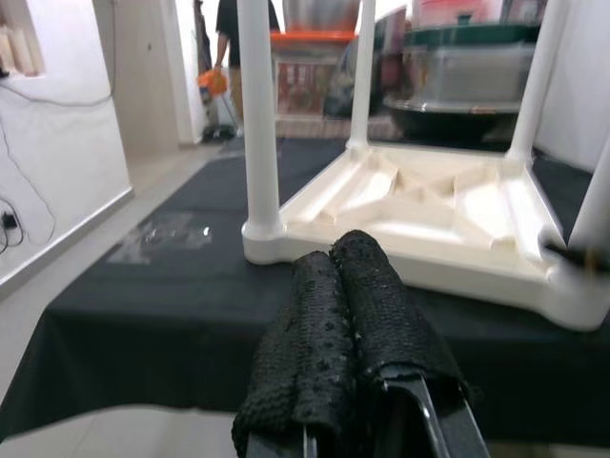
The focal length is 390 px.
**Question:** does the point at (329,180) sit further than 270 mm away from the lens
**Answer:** Yes

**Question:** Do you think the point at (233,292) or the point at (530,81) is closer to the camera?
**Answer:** point at (233,292)

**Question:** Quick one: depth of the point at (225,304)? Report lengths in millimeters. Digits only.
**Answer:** 390

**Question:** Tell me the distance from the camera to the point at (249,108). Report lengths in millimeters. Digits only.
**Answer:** 393

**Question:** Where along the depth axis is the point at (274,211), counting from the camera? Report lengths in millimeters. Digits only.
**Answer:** 451

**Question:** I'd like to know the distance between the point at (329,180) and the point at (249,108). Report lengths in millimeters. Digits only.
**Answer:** 244

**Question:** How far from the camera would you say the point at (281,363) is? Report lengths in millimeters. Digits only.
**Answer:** 60

